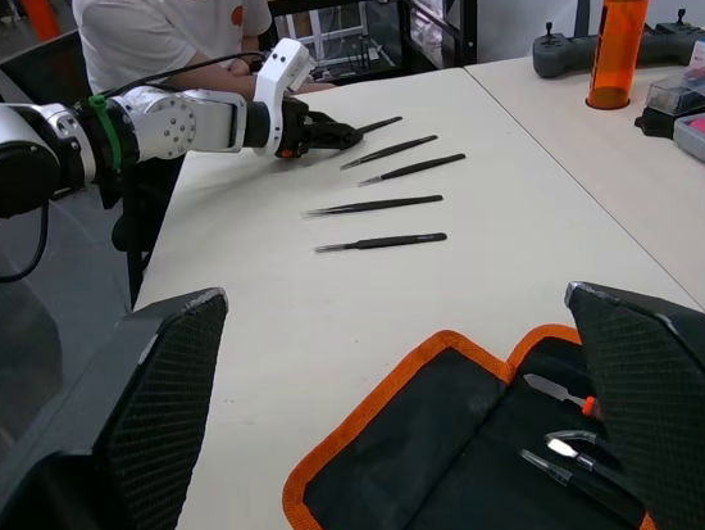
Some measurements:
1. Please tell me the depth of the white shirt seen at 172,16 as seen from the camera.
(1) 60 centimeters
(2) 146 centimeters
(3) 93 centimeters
3
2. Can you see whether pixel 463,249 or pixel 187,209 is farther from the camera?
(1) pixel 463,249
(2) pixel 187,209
2
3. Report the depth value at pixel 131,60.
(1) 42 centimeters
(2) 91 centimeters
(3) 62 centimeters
2
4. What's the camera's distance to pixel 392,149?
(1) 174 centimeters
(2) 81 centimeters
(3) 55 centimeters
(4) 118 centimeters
3
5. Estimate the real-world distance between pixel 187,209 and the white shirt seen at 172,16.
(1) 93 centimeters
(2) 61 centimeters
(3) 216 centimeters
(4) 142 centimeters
2
